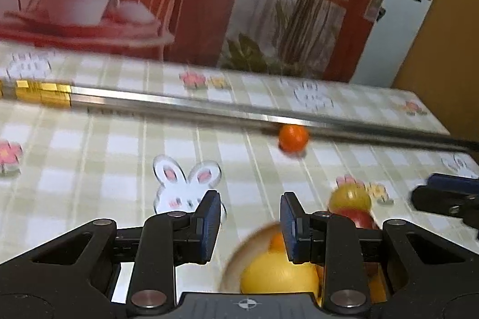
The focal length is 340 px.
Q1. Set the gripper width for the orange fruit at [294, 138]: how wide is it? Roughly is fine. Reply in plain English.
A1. About 4 centimeters, judging by the image.

